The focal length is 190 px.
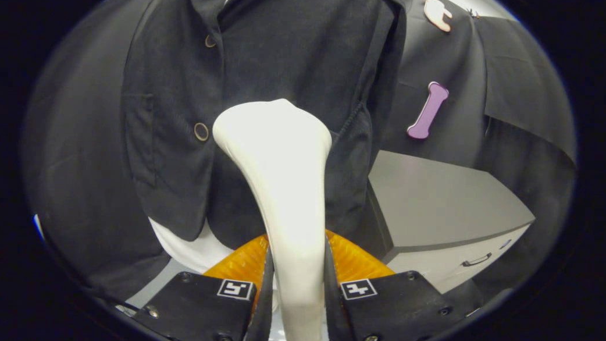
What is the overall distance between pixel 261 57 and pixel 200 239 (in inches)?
12.04

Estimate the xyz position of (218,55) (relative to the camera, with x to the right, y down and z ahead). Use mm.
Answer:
(-89, -138, 151)

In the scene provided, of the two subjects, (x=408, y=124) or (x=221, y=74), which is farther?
(x=408, y=124)

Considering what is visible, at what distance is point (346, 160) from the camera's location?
0.677 feet

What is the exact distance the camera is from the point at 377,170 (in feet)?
1.066

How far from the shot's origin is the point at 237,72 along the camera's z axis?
0.164 m

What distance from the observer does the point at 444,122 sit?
0.667 metres

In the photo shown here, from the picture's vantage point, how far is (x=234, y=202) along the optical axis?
0.227m

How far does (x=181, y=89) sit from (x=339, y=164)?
208 mm

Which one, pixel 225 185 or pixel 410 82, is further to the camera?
pixel 410 82

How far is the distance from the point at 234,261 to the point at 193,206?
16.0cm

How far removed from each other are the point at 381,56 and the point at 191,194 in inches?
11.99

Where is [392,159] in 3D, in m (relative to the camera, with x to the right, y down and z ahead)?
(0.197, -0.026, 0.385)

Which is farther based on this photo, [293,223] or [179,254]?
[179,254]

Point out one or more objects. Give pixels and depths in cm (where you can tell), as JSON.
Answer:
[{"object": "grey counter", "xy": [436, 202], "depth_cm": 25.2}, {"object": "slim dark handle", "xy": [477, 262]}, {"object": "white shirt", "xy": [198, 249], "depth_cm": 27.0}, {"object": "garment steamer", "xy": [282, 179], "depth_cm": 12.2}]

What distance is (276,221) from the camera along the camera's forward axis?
0.382 feet

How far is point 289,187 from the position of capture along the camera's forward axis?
121 millimetres

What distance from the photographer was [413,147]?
0.738 m
